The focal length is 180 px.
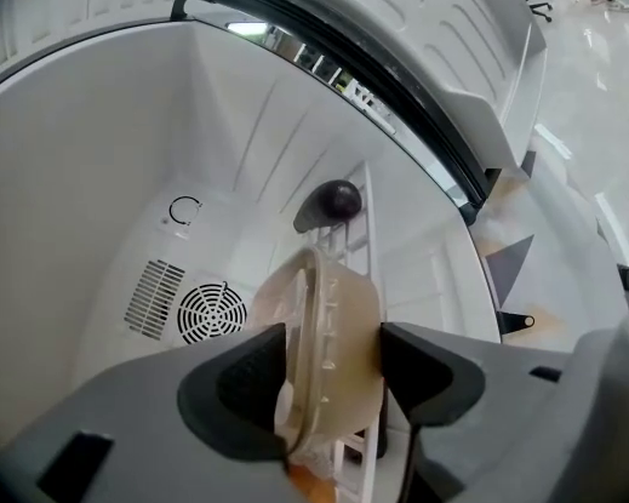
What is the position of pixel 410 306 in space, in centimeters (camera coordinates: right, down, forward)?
(14.8, 8.8, 25.9)

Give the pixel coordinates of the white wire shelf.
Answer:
(352, 481)

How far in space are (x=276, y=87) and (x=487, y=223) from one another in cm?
36.4

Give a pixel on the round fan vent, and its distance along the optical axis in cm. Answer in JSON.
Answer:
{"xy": [210, 313], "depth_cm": 20.0}

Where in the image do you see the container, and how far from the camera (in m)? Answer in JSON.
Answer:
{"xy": [339, 295], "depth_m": 0.089}

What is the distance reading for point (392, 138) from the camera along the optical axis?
0.170 m

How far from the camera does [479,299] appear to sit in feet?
0.588

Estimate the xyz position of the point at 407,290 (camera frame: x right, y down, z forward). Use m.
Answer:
(0.149, 0.064, 0.270)

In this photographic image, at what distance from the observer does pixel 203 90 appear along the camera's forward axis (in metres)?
0.136

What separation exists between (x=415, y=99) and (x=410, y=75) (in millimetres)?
25

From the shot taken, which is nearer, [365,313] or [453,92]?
[365,313]

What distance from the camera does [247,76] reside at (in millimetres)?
127

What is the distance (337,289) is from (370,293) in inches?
0.83

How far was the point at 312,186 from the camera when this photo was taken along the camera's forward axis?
0.237m

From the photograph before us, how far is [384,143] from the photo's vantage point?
0.174m

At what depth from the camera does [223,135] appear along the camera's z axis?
185mm

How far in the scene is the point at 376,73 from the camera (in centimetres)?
11.5

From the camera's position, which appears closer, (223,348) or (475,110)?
(223,348)

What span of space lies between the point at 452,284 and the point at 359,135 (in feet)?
0.759
